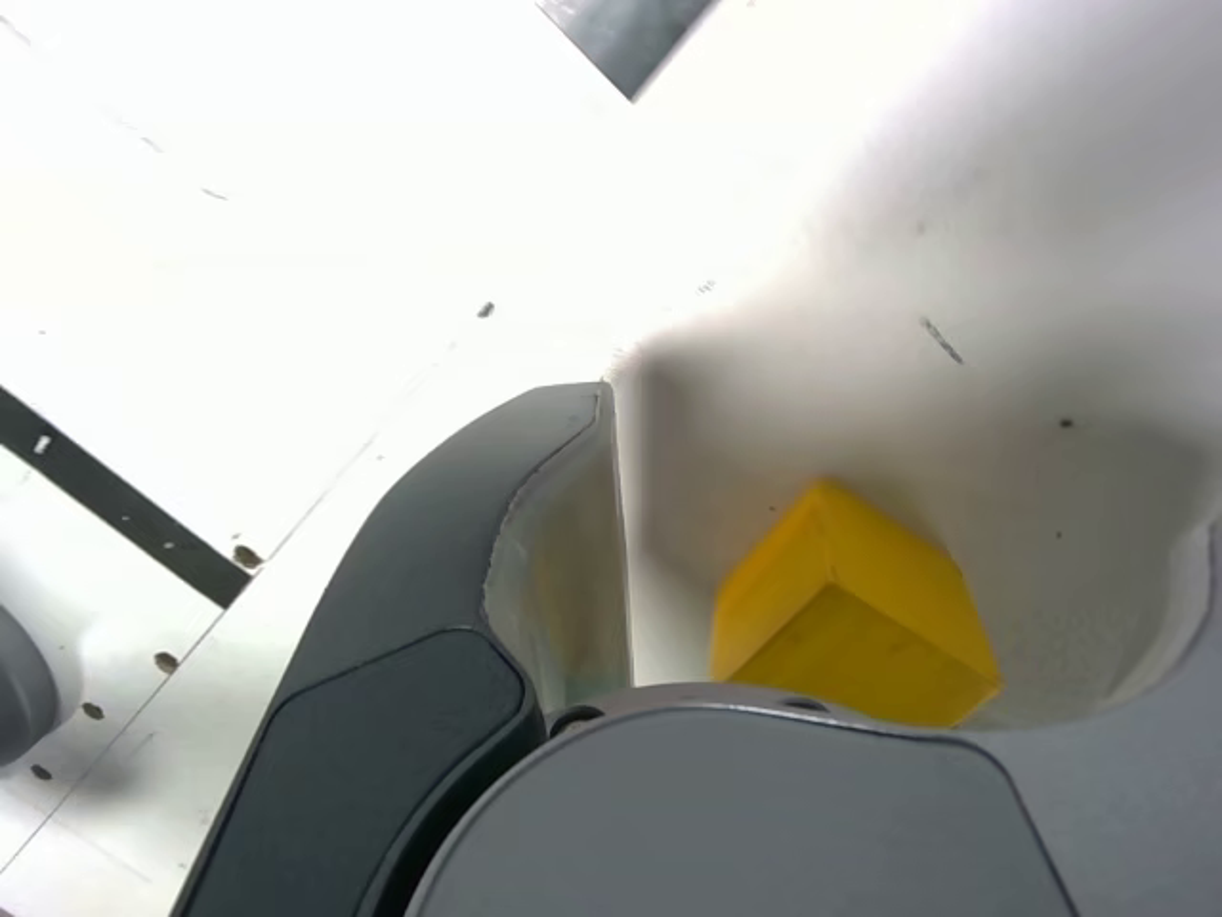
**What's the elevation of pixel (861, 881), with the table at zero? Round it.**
It's 12 centimetres up.

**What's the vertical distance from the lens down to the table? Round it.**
It's 15 centimetres up.

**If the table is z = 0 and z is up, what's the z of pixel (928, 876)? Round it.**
Its height is 12 centimetres.

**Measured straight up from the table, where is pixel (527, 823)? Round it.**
Its height is 12 centimetres.

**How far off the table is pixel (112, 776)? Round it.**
It's 0 centimetres up.

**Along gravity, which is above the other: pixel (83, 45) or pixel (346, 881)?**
Pixel (346, 881) is higher.

